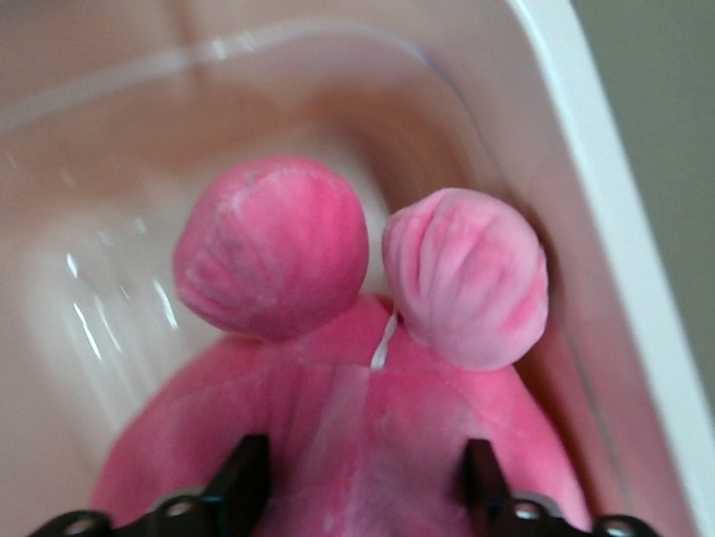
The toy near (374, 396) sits 2.6 cm from the gripper's fingertips.
